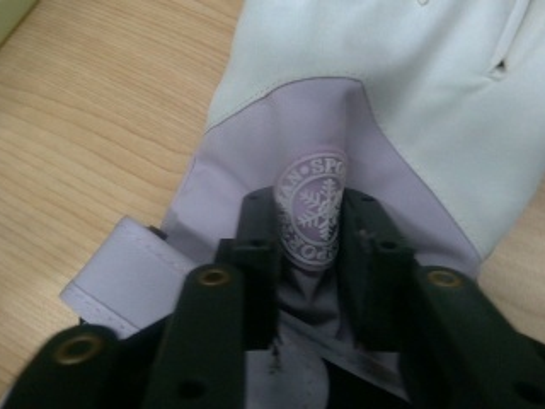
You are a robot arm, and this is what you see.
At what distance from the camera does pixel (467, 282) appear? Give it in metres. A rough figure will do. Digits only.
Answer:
0.07
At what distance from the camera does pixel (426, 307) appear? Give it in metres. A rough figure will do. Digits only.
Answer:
0.06
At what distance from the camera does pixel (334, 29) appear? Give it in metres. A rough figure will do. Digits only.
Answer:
0.09
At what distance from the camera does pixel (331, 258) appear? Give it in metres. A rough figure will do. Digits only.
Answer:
0.09
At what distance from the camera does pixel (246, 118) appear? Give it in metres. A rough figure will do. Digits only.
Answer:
0.10
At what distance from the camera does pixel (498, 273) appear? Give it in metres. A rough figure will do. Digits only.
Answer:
0.14
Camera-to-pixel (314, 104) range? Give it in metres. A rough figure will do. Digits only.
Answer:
0.09
